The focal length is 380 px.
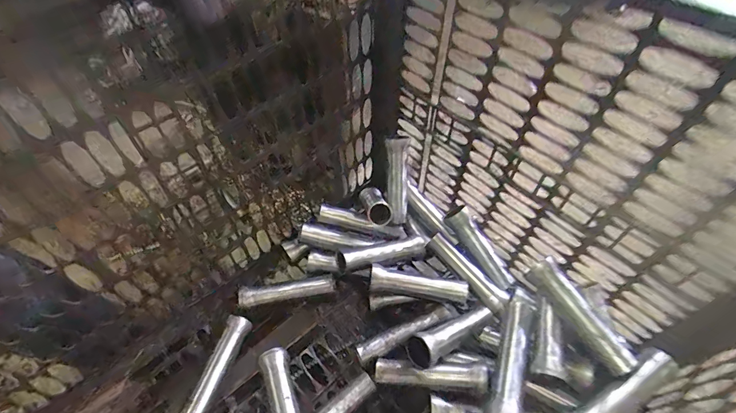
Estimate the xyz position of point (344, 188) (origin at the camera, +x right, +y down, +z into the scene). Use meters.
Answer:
(-0.056, -0.043, 0.910)

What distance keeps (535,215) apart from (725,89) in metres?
0.31

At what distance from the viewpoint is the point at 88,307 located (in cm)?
60.6

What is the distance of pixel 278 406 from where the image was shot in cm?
62.1

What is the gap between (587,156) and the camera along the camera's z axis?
1.745 feet

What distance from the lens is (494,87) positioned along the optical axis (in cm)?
57.7

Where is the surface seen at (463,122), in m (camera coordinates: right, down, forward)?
(0.168, -0.146, 0.659)

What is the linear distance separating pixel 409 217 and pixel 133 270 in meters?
0.53

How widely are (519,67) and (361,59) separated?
0.920 ft

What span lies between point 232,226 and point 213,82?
28.7cm

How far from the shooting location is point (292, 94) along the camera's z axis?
621 mm

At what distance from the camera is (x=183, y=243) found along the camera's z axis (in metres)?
0.66

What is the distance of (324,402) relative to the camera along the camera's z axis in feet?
2.24

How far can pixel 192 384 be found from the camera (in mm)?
708

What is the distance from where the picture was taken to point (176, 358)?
2.379 ft

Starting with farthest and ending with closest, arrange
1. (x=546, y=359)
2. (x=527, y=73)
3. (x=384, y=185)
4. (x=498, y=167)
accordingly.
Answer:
(x=384, y=185)
(x=498, y=167)
(x=546, y=359)
(x=527, y=73)

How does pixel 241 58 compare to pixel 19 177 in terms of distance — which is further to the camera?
pixel 241 58

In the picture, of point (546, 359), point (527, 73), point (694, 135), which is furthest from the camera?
point (546, 359)

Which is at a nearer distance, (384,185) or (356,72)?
(356,72)

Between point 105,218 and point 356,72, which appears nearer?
point 105,218

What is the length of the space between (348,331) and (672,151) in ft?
1.99

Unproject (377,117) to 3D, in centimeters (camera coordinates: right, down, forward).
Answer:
(2.0, -19.0, 80.9)

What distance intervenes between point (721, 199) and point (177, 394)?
2.890ft
